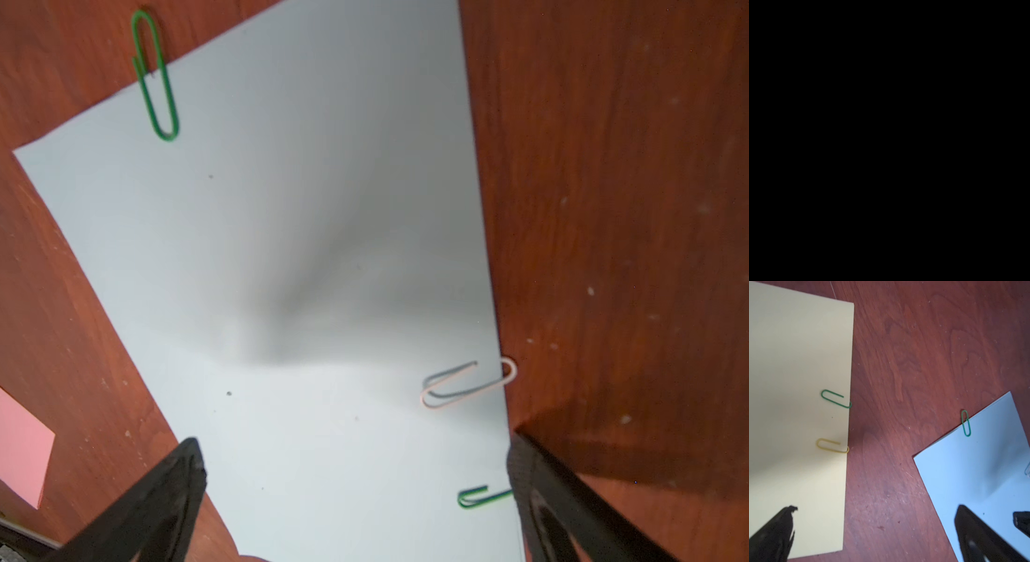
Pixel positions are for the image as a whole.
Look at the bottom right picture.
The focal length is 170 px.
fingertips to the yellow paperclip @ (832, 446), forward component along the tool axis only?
2.4 inches
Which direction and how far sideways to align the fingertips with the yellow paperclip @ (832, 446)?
left by 1.5 inches
